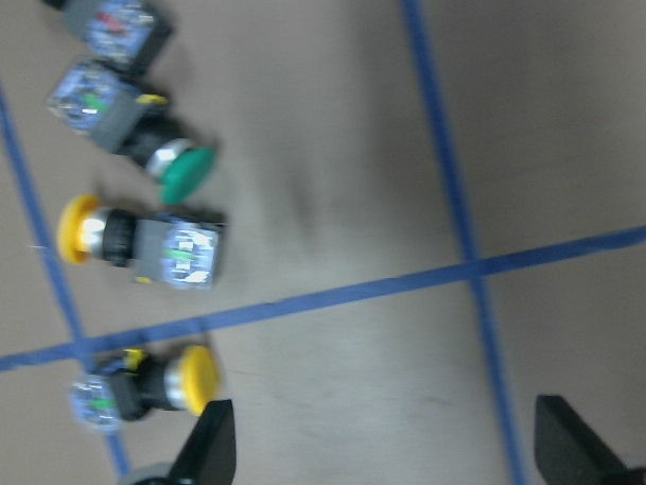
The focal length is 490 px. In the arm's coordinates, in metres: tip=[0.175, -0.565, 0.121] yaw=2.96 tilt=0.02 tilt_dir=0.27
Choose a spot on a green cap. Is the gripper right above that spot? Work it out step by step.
Green cap: at (187, 172)
Going straight down, the gripper lands at: (369, 303)
Gap right in the picture ≈ -0.092 m
Gap up in the picture ≈ 0.079 m
Picture right, in the arm's axes = (cos(yaw), sin(yaw)) = (cos(2.96), sin(2.96)) = (-0.984, 0.181)
Picture up, in the arm's axes = (-sin(yaw), cos(yaw)) = (-0.181, -0.984)
Move = gap right × picture right + gap up × picture up = -0.092 × (-0.984, 0.181) + 0.079 × (-0.181, -0.984) = (0.076, -0.094) m
Goal = tip + move = (0.175, -0.565) + (0.076, -0.094) = (0.251, -0.659) m
Length of the move = √(0.076² + (-0.094)²) = 0.121 m
Lined up (within 0.02 m)? 0.121 ≥ 0.02, so no
